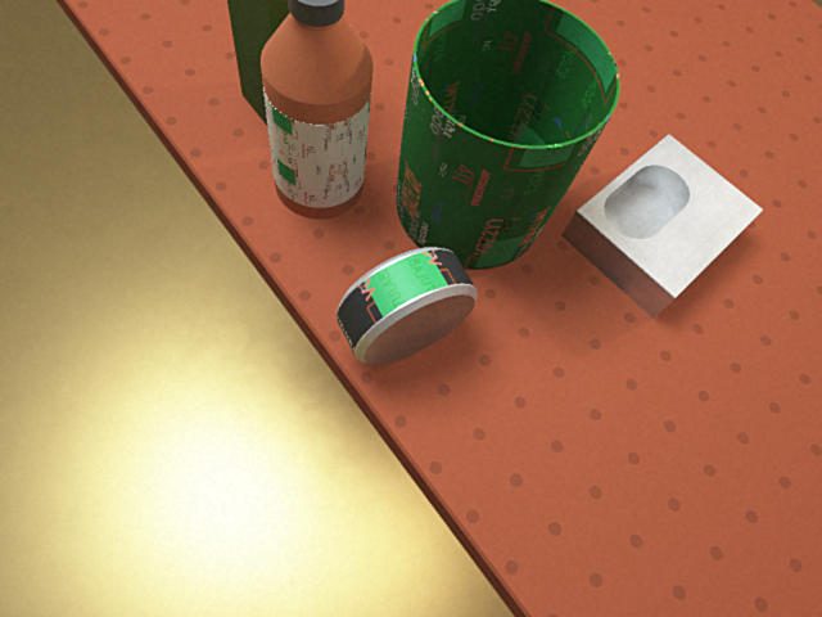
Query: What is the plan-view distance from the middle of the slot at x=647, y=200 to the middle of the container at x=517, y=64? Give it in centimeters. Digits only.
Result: 12.6
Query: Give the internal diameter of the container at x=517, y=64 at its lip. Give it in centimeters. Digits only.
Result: 11.7
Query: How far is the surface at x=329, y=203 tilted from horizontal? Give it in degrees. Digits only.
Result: 90
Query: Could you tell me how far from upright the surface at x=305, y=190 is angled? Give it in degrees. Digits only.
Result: 0
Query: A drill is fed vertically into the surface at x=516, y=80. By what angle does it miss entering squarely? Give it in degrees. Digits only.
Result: 88
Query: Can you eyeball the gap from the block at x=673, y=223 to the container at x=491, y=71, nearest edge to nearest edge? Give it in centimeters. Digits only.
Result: 1.6
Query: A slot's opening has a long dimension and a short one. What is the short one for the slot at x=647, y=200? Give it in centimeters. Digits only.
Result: 4.4
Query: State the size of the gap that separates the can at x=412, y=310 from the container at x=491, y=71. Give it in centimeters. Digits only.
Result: 2.3
